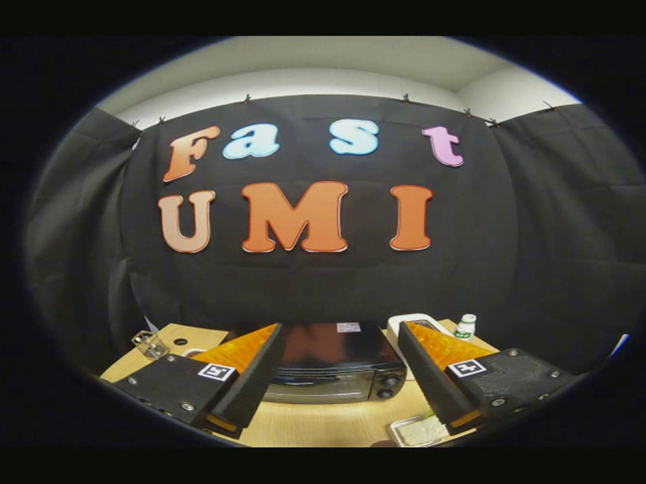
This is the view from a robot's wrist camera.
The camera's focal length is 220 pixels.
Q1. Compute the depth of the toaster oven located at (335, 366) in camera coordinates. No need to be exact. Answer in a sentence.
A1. From the lens, the toaster oven located at (335, 366) is about 13 inches away.

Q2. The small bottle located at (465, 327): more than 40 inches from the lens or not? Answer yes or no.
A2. no

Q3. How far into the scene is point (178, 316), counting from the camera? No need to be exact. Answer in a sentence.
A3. Relative to the camera, point (178, 316) sits at a depth of 30 inches.

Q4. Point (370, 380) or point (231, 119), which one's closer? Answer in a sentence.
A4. Between point (231, 119) and point (370, 380), the one more in the foreground is point (370, 380).

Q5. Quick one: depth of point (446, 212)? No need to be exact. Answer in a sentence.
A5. The depth at point (446, 212) is 29 inches.

